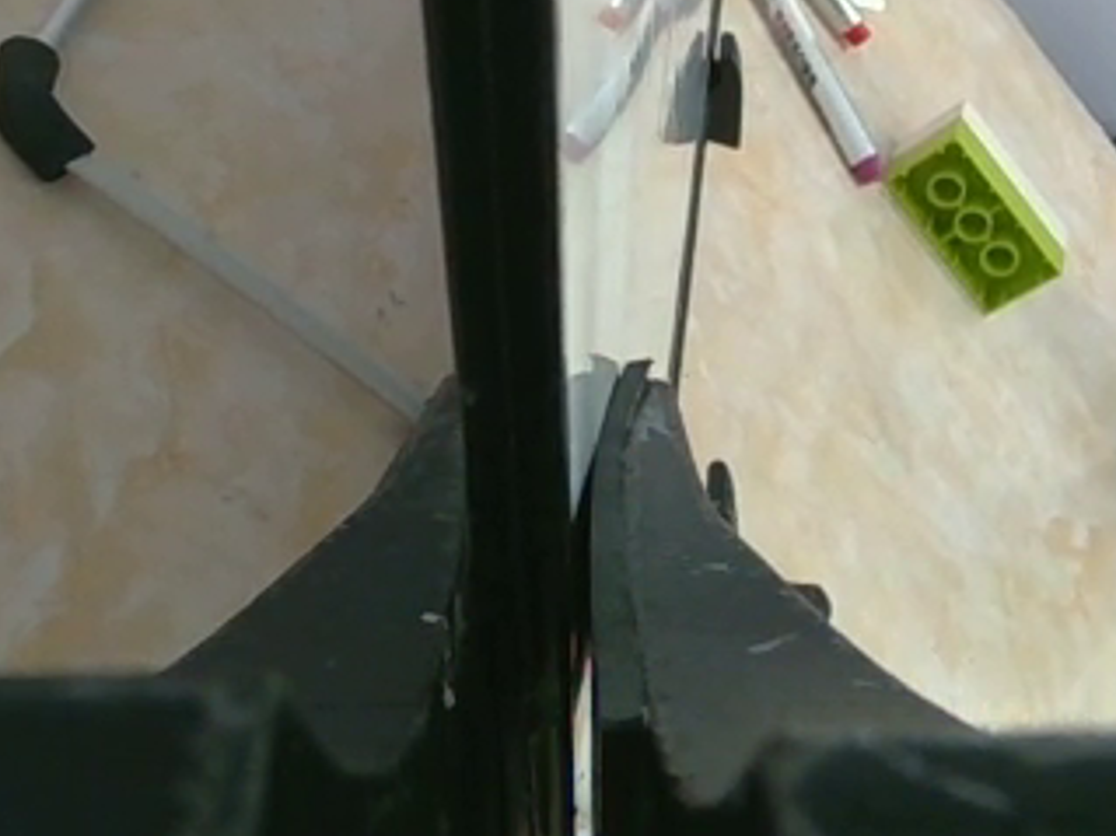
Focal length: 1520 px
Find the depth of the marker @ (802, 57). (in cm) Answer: 53.5 cm
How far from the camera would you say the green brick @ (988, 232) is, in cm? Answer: 53.9 cm
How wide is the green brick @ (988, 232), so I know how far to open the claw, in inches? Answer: 1.5 in
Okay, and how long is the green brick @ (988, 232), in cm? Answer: 6.9 cm
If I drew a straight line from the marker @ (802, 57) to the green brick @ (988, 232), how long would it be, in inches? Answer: 3.6 in
